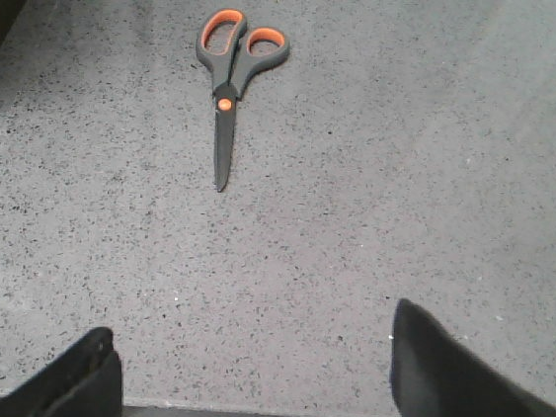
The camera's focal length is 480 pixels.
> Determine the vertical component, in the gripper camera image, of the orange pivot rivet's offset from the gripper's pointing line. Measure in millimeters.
up by 27
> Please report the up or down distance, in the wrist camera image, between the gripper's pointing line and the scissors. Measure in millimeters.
up by 52
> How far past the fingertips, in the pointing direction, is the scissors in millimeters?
331
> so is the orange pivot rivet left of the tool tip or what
yes
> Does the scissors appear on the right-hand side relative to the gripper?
no
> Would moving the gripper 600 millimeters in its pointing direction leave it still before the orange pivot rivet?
no
